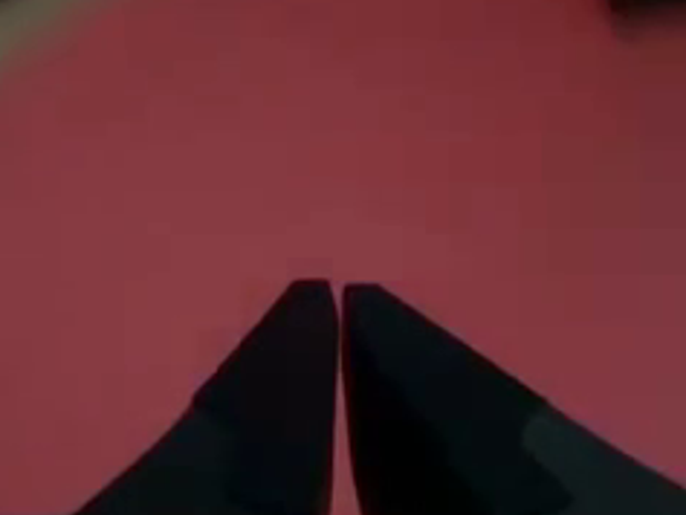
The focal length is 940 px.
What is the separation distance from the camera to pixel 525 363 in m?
0.268

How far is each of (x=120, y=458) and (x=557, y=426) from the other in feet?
0.452

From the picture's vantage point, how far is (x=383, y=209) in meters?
0.267

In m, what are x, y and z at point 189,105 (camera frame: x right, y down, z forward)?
(-0.042, -0.041, 0.249)

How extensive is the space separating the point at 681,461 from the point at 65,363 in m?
0.178

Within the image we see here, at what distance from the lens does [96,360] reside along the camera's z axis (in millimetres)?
201

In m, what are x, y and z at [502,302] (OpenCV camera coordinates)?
(0.044, 0.012, 0.274)

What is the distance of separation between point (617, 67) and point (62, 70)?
14.6 cm

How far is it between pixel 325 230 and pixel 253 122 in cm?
3.6

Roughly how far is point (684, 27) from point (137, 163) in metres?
0.145

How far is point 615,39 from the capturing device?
0.809 feet

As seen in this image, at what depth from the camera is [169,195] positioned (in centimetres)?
23.2

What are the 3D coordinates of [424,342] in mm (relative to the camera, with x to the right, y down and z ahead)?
(7, 8, 88)

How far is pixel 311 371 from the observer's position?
81mm

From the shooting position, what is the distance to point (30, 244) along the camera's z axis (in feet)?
0.671

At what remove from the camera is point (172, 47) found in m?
0.256

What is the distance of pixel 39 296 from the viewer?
0.200 m

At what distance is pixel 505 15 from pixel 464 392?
7.21 inches
